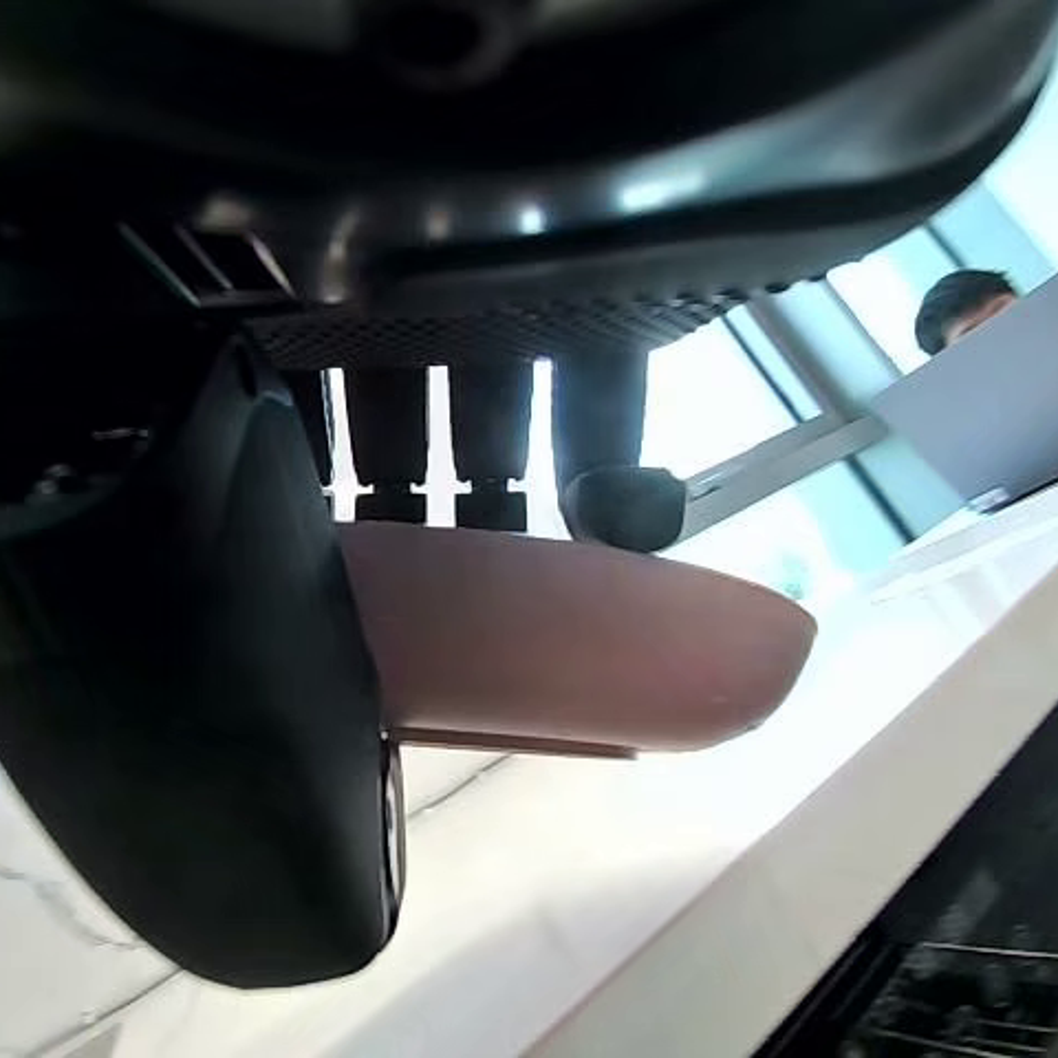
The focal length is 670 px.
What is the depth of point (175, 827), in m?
0.056
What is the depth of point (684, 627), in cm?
9.8
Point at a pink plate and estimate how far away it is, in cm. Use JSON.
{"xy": [589, 653], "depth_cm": 9.4}
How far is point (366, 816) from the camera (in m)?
0.072
